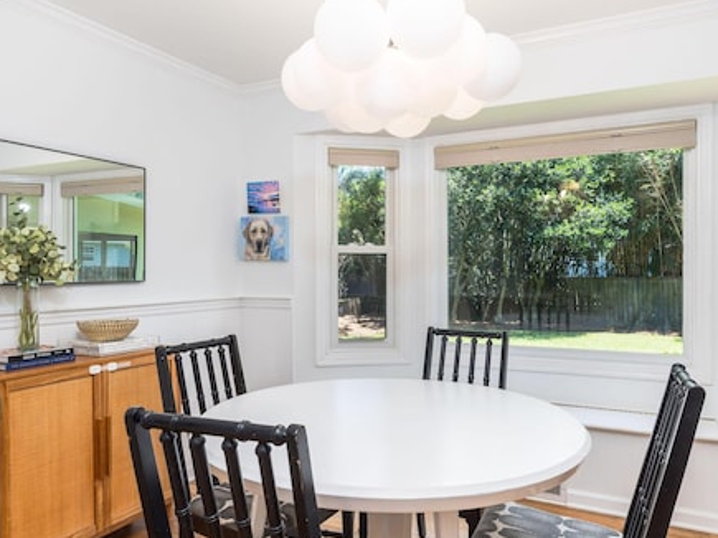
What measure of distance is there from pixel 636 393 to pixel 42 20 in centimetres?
348

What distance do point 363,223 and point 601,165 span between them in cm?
148

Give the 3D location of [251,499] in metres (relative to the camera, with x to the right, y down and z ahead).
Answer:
(-0.35, 0.76, 1.89)

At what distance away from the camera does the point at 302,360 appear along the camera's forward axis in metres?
3.59

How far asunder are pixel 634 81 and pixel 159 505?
2.63 metres

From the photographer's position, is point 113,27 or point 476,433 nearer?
point 476,433

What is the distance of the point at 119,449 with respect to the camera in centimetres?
254

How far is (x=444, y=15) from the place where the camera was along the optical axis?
1.37 metres

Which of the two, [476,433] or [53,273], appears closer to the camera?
[476,433]

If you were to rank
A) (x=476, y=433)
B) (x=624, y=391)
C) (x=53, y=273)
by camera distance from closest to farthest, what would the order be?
(x=476, y=433) < (x=53, y=273) < (x=624, y=391)

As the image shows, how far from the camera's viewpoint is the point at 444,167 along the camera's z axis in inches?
141

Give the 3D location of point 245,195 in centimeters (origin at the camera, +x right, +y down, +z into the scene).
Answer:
(-73, -48, 375)

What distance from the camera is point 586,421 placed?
2881mm

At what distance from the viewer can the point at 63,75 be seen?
273 centimetres

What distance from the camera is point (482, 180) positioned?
3.54 m

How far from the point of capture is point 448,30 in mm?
1384

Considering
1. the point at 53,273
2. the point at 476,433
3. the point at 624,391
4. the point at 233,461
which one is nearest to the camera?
the point at 233,461

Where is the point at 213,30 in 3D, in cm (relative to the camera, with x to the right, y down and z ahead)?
(-71, -118, 287)

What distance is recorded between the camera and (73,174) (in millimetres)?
2751

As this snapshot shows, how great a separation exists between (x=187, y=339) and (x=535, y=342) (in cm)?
209

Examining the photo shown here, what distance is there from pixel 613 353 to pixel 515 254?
2.66 feet

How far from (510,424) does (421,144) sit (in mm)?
2304

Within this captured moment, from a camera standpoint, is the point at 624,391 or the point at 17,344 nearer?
the point at 17,344
